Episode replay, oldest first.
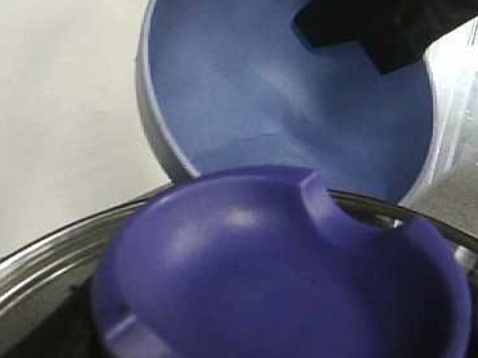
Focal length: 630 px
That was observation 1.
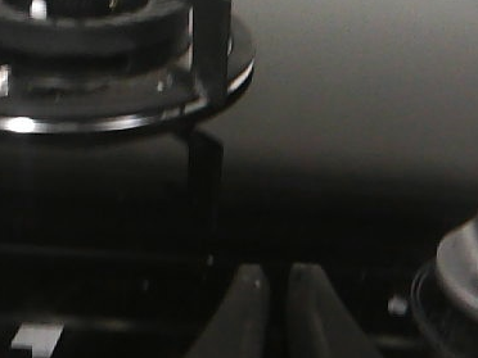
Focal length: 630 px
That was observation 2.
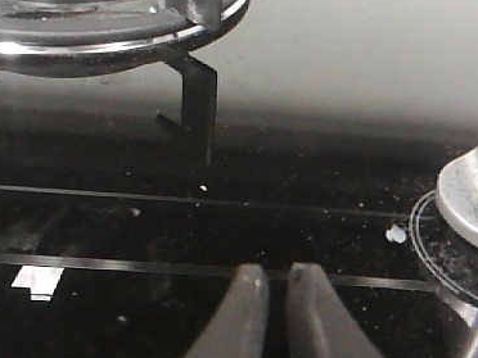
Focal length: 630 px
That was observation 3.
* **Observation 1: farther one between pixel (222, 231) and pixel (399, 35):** Pixel (399, 35).
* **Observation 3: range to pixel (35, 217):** 190 millimetres.
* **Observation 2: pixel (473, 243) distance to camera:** 192 millimetres.
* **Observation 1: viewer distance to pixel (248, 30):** 331 millimetres.
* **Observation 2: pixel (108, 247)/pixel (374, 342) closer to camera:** Pixel (374, 342).
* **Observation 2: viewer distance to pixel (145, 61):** 305 millimetres.
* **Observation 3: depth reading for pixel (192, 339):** 159 millimetres.
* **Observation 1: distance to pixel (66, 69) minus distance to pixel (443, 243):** 386 millimetres.
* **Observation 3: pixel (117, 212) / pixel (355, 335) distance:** 117 millimetres.
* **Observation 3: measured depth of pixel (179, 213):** 194 millimetres.
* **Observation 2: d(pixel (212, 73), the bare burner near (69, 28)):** 68 millimetres.
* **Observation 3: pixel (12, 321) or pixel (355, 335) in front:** Pixel (355, 335).
